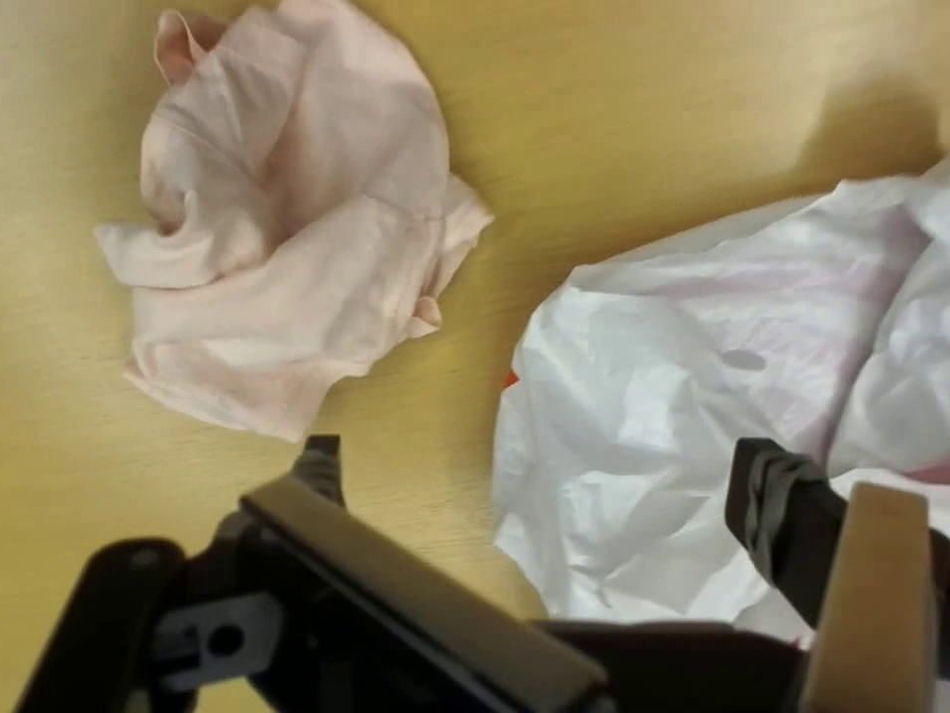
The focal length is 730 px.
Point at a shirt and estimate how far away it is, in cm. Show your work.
Position in the image: (299, 218)
Opposite edges: (139, 170), (459, 266)
Size in the image = sqrt((459 - 139)^2 + (266 - 170)^2) = 334 px
Actual size: about 18.8 cm
Distance = focal length * actual size / size in the image = 730 * 18.8 / 334 = 41.1 cm
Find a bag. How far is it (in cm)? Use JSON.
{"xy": [635, 425], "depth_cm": 39.5}
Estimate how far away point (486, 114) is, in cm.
38.7
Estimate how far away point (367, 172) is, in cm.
40.5
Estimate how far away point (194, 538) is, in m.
0.55
